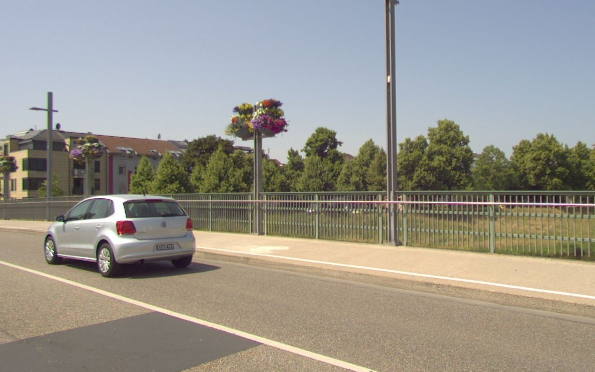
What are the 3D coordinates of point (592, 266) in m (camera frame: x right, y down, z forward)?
(5.16, 1.36, 7.72)

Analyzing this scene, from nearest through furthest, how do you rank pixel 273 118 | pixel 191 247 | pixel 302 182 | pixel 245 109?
1. pixel 191 247
2. pixel 273 118
3. pixel 245 109
4. pixel 302 182

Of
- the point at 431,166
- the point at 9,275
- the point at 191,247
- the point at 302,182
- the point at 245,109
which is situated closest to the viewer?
the point at 191,247

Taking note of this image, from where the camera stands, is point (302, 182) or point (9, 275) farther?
point (302, 182)

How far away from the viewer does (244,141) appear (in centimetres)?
1510

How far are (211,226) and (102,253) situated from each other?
6.14 ft

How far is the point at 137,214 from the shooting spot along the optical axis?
8.00 m

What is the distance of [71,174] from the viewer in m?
70.7

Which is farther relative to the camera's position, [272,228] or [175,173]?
[175,173]

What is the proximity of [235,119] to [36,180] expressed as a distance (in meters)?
62.8

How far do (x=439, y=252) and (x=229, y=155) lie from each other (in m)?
68.1

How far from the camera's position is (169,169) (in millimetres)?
57329

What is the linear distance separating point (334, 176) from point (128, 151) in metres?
33.9

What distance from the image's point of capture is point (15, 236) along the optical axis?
18742mm

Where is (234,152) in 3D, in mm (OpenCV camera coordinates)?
(-9609, -5110, 72080)

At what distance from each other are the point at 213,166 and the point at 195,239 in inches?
2149

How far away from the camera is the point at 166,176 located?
56593 millimetres

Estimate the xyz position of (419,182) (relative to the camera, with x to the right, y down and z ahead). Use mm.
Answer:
(20355, -643, 75143)

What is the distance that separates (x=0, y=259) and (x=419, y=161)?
7100 centimetres

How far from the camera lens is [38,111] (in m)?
26.1

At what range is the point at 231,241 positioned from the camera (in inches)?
518

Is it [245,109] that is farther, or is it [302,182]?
[302,182]

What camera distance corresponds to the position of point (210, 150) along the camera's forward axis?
7643 centimetres
